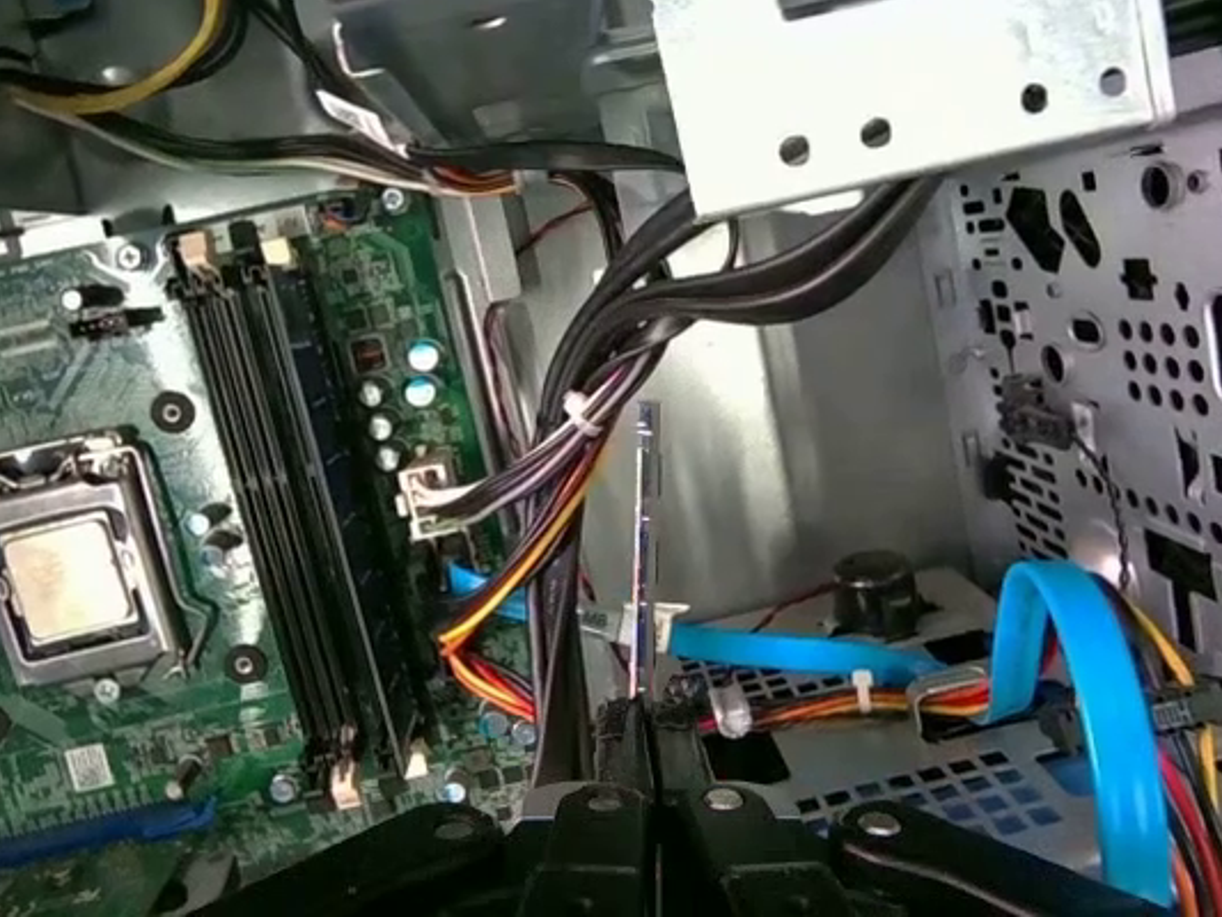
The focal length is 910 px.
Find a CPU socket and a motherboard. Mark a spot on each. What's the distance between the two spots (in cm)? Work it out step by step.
CPU socket: at (63, 528), depth ≈ 25.3 cm
Motherboard: at (161, 594), depth ≈ 25.9 cm
Difference across the image ≈ 3.2 cm
Depth difference = 25.9 − 25.3 = 0.6 cm
Distance = √(difference across the image² + depth difference²) = √(3.2² + 0.6²) = 3.3 cm
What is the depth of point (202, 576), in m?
0.262
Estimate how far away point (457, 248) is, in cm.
25.5
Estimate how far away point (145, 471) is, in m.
0.256
